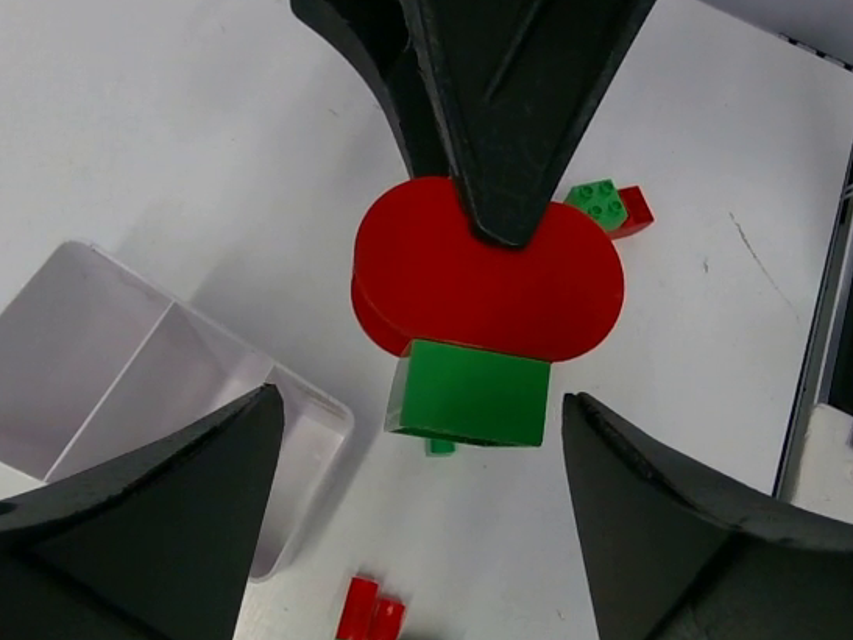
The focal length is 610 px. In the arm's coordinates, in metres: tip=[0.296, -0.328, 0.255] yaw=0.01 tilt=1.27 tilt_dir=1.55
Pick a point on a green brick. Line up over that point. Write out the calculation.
Green brick: pixel (462, 395)
Where the gripper would land: (419, 402)
Offset right in the image ≈ 0.008 m
Offset up in the image ≈ -0.003 m
Image right, in the arm's axes = (cos(yaw), sin(yaw)) = (cos(0.01), sin(0.01)) = (1.000, 0.010)
Image up, in the arm's axes = (-sin(yaw), cos(yaw)) = (-0.010, 1.000)
Move = offset right × image right + offset up × image up = 0.008 × (1.000, 0.010) + (-0.003) × (-0.010, 1.000) = (0.008, -0.003) m
New position = tip + move = (0.296, -0.328) + (0.008, -0.003) = (0.304, -0.331) m
Distance to move = √(0.008² + (-0.003)²) = 0.009 m
Lined up already (within 0.02 m)? 0.009 < 0.02, so yes
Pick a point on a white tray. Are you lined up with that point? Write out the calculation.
White tray: pixel (94, 366)
Where the gripper would land: (419, 402)
Offset right in the image ≈ -0.164 m
Offset up in the image ≈ 0.064 m
Image right, in the arm's axes = (cos(yaw), sin(yaw)) = (cos(0.01), sin(0.01)) = (1.000, 0.010)
Image up, in the arm's axes = (-sin(yaw), cos(yaw)) = (-0.010, 1.000)
Move = offset right × image right + offset up × image up = -0.164 × (1.000, 0.010) + 0.064 × (-0.010, 1.000) = (-0.165, 0.062) m
New position = tip + move = (0.296, -0.328) + (-0.165, 0.062) = (0.131, -0.266) m
Distance to move = √((-0.165)² + 0.062²) = 0.176 m
Lined up (within 0.02 m)? 0.176 ≥ 0.02, so no
